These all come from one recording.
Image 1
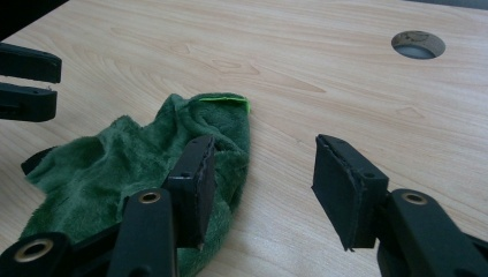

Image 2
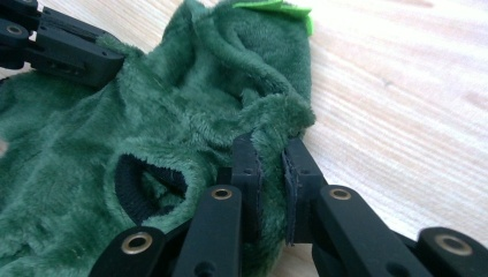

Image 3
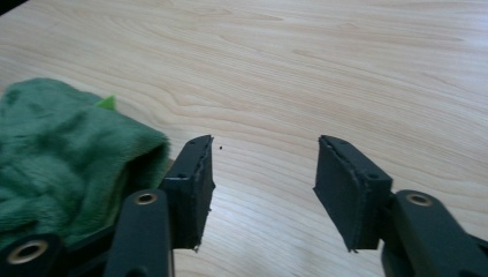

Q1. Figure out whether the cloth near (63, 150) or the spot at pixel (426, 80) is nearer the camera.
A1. cloth near (63, 150)

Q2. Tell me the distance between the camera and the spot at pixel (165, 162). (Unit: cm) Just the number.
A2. 17.6

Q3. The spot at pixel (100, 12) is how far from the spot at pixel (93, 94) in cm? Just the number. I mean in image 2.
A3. 10.9

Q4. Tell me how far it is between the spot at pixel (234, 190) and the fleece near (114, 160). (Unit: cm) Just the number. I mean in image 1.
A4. 10.5

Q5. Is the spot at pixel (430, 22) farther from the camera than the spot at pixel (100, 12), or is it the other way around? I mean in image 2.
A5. spot at pixel (100, 12)

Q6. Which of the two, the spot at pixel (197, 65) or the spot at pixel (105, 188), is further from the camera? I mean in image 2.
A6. spot at pixel (197, 65)

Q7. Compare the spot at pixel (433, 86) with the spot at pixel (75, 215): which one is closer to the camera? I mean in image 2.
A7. spot at pixel (75, 215)

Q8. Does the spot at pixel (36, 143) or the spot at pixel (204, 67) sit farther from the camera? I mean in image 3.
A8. spot at pixel (204, 67)

